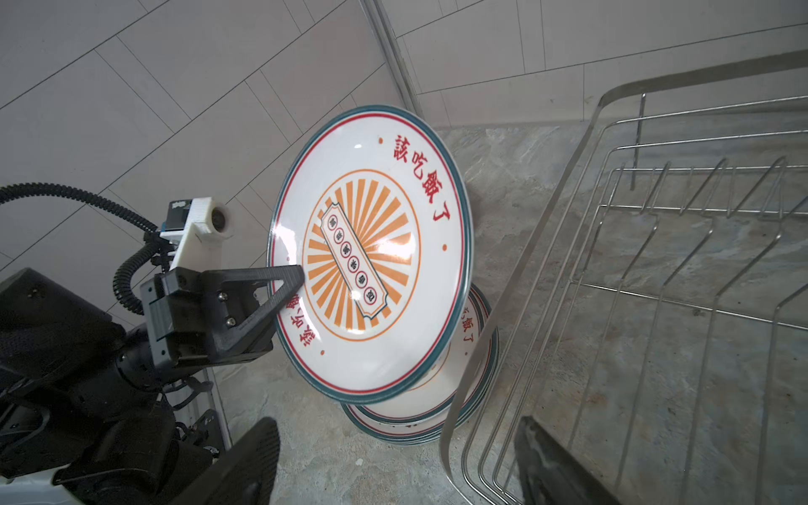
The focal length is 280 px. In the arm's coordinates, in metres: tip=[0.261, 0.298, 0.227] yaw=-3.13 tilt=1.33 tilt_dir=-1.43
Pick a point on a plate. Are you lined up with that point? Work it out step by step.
Plate: at (371, 219)
Spot straight below the gripper: below the picture
Gap right in the picture: about -0.010 m
Gap up in the picture: about 0.130 m
Picture right, in the arm's axes = (cos(yaw), sin(yaw)) = (cos(-3.13), sin(-3.13)) = (-1.000, -0.012)
Picture up, in the arm's axes = (-sin(yaw), cos(yaw)) = (0.012, -1.000)
Move = gap right * picture right + gap up * picture up = -0.010 * (-1.000, -0.012) + 0.130 * (0.012, -1.000) = (0.012, -0.130) m
New position = tip + move = (0.261, 0.298) + (0.012, -0.130) = (0.273, 0.168) m
Distance to move = sqrt(0.012^2 + (-0.130)^2) = 0.131 m
Lined up (within 0.02 m)? 0.131 >= 0.02, so no
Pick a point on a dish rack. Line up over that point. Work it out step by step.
Dish rack: at (649, 314)
Spot straight below the gripper: below the picture
Gap right in the picture: about 0.175 m
Gap up in the picture: about 0.132 m
Picture right, in the arm's axes = (cos(yaw), sin(yaw)) = (cos(-3.13), sin(-3.13)) = (-1.000, -0.012)
Picture up, in the arm's axes = (-sin(yaw), cos(yaw)) = (0.012, -1.000)
Move = gap right * picture right + gap up * picture up = 0.175 * (-1.000, -0.012) + 0.132 * (0.012, -1.000) = (-0.173, -0.134) m
New position = tip + move = (0.261, 0.298) + (-0.173, -0.134) = (0.088, 0.164) m
Distance to move = sqrt((-0.173)^2 + (-0.134)^2) = 0.219 m
Lined up already (within 0.02 m)? 0.219 >= 0.02, so no
